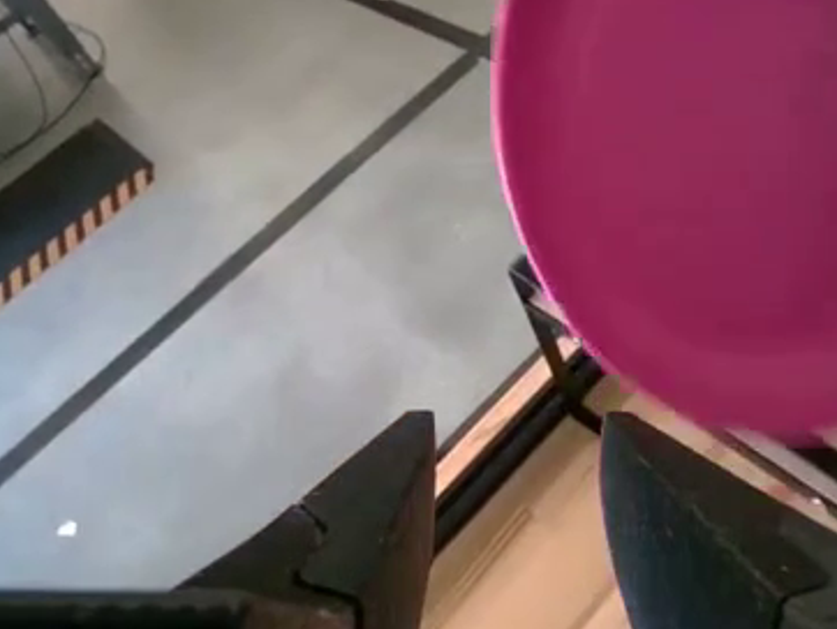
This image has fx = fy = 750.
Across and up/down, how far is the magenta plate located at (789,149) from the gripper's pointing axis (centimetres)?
The gripper should go 9.4 cm right and 2.5 cm up.
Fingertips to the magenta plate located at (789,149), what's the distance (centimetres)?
About 17.2 cm straight-line.
